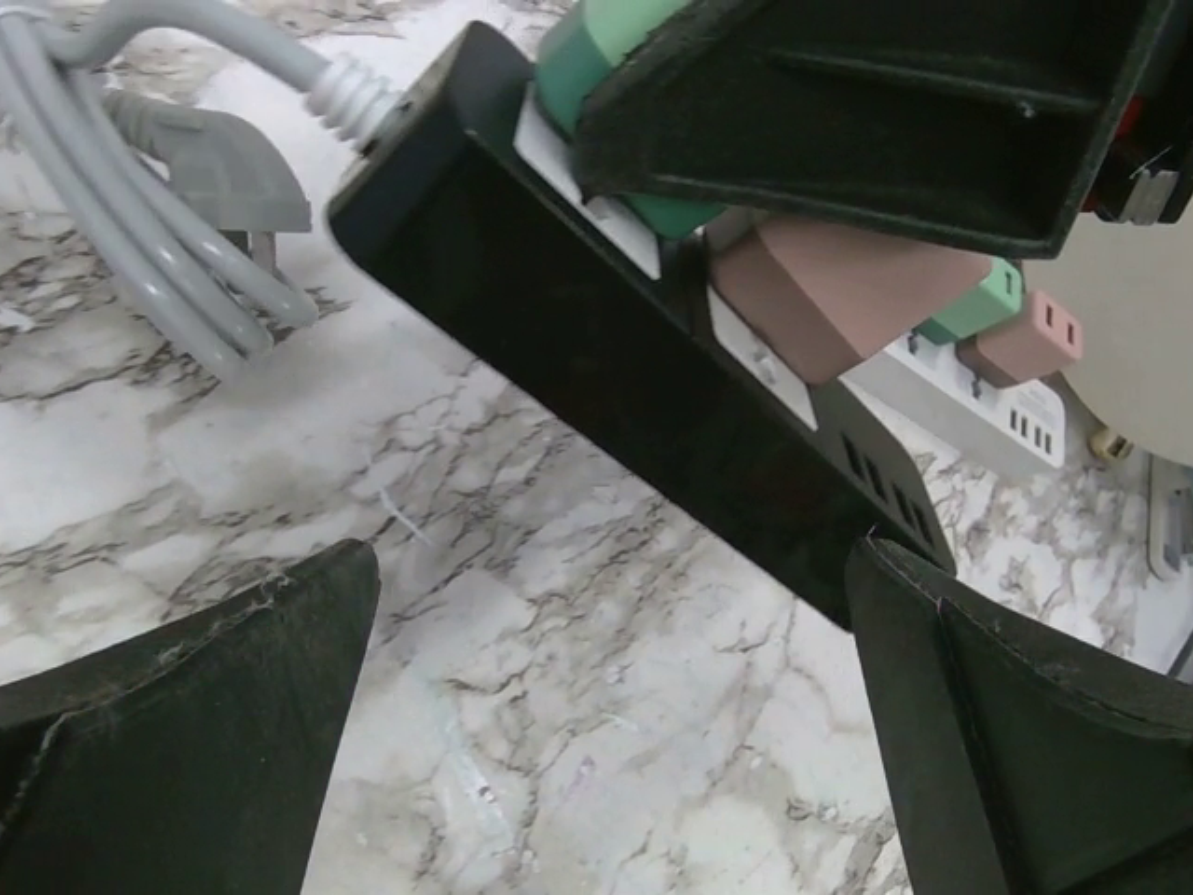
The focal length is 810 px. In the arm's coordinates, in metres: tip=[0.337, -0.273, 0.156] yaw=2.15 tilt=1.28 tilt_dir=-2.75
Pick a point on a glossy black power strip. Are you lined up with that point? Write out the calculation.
Glossy black power strip: at (578, 312)
Where the gripper would land if it went straight down: (395, 642)
Error right in the image ≈ -0.020 m, after correcting for the viewing angle (in raw pixels, the point is right of the landing spot)
Error up in the image ≈ 0.036 m
Image right, in the arm's axes = (cos(yaw), sin(yaw)) = (cos(2.15), sin(2.15)) = (-0.547, 0.837)
Image up, in the arm's axes = (-sin(yaw), cos(yaw)) = (-0.837, -0.547)
Move = error right × image right + error up × image up = -0.020 × (-0.547, 0.837) + 0.036 × (-0.837, -0.547) = (-0.019, -0.036) m
Goal = tip + move = (0.337, -0.273) + (-0.019, -0.036) = (0.318, -0.309) m
Length of the move = √((-0.019)² + (-0.036)²) = 0.041 m
Lined up (within 0.02 m)? 0.041 ≥ 0.02, so no
